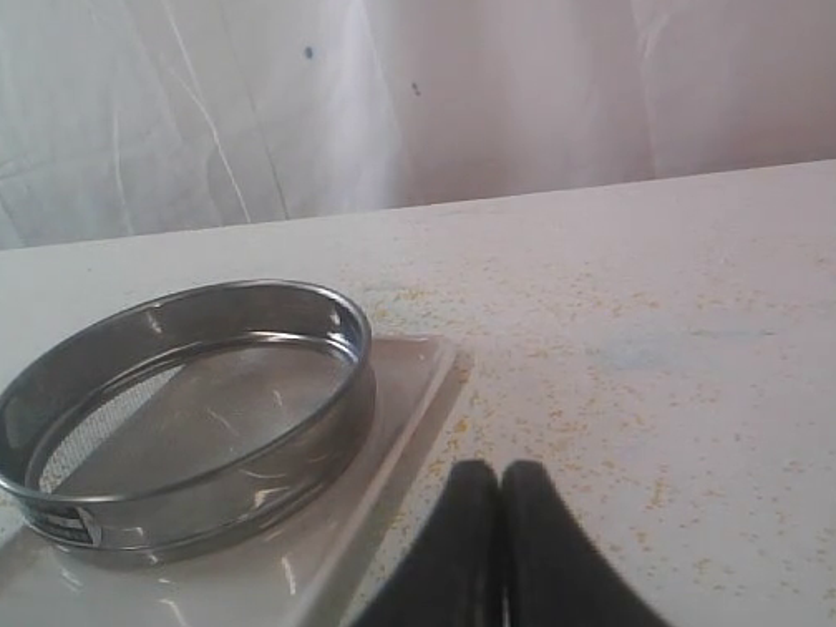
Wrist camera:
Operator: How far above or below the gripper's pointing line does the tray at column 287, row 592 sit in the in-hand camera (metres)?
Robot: About 0.170 meters down.
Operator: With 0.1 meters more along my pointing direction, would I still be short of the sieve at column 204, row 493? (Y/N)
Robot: Y
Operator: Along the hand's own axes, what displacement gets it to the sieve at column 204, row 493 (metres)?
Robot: It's 0.123 meters left, 0.132 meters down and 0.217 meters forward.
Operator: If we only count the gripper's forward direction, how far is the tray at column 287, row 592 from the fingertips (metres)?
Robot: I'd say 0.196 meters.
